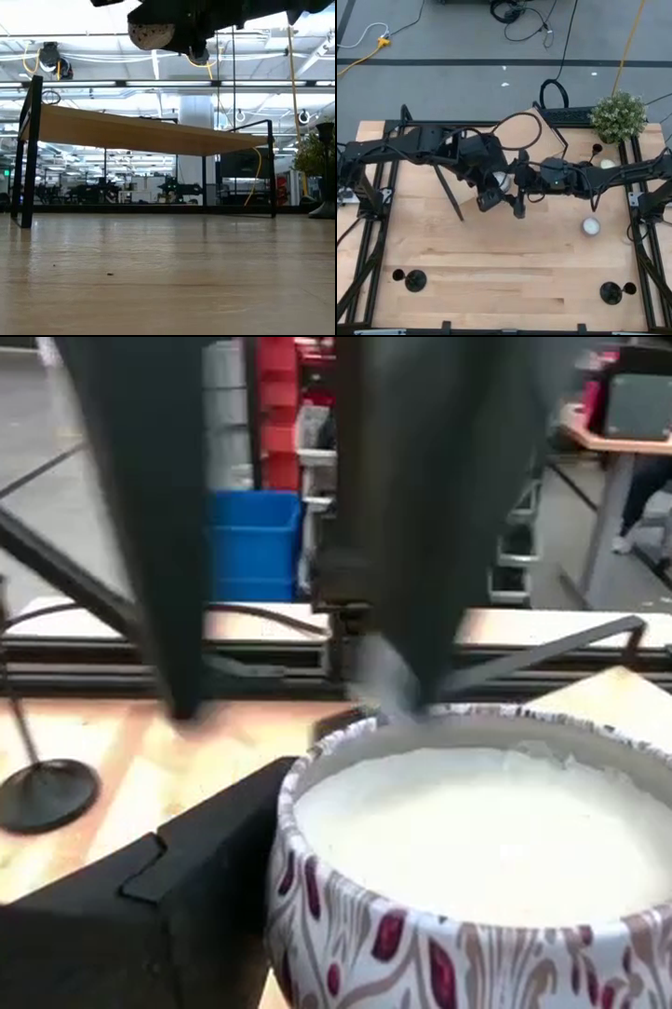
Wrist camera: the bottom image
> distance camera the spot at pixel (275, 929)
7.7 cm
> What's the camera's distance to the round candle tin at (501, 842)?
8.3 cm
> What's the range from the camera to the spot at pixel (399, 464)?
7.0 cm
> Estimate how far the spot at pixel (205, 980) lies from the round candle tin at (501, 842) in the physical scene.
4.2 cm
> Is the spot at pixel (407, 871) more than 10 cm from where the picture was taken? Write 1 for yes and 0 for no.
0
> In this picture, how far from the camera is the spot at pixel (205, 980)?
7.2 cm
